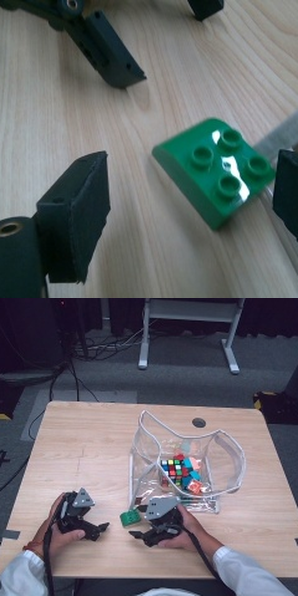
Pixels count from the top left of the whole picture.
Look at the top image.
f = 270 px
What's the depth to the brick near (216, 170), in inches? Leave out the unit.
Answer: 4.4
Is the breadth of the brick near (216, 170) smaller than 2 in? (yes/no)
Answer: yes
